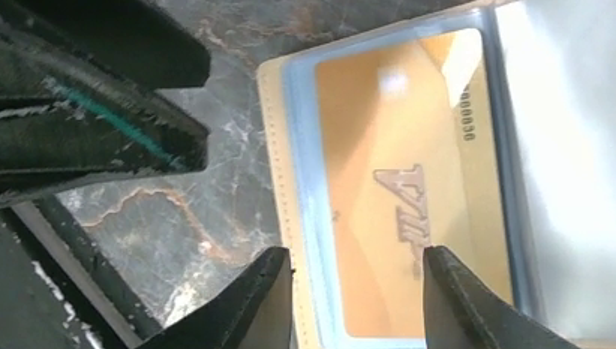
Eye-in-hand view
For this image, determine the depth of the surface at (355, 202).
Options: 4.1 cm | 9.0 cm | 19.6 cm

19.6 cm

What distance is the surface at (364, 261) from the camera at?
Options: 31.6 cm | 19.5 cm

19.5 cm

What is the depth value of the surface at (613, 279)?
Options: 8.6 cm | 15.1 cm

15.1 cm

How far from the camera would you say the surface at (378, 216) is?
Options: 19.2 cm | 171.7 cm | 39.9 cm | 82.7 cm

19.2 cm

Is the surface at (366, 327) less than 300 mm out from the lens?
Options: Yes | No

Yes

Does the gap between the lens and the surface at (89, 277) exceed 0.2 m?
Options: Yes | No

Yes

